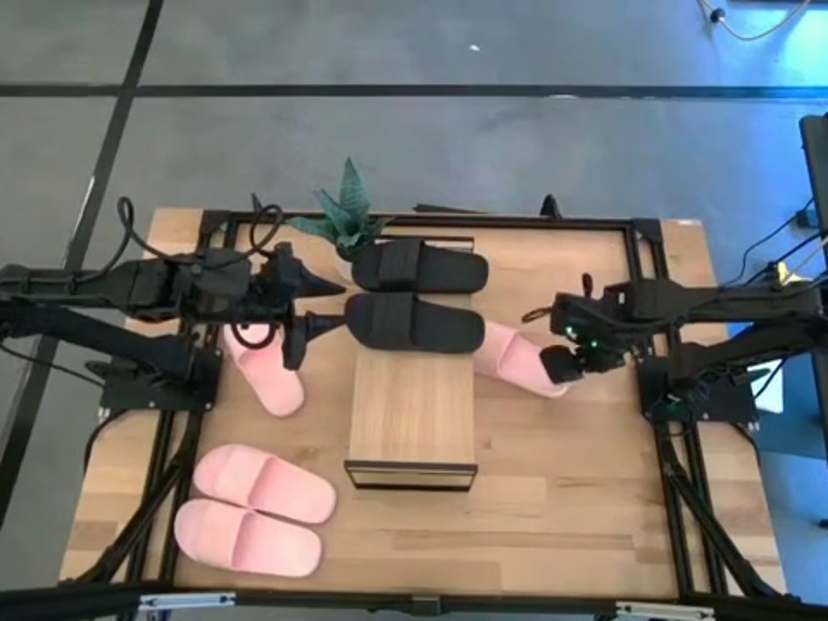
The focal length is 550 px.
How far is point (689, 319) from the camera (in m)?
0.747
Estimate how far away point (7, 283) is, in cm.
67.7
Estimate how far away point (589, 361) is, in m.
0.897
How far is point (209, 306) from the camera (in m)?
0.653
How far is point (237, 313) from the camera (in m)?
0.698
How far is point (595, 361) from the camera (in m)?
0.887
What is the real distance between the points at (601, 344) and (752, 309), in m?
0.217
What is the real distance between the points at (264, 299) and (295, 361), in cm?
8.8
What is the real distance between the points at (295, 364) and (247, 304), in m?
0.097
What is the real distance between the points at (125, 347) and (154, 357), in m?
0.049
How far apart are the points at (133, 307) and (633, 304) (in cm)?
64.7
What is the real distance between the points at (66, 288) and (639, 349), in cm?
84.4
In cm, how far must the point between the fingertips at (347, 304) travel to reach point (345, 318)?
3.1
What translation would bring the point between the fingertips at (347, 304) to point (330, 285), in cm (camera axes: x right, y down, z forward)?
-2.4, -2.7, -0.4
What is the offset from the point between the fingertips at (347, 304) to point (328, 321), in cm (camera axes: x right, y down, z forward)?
-2.0, 2.4, -4.4
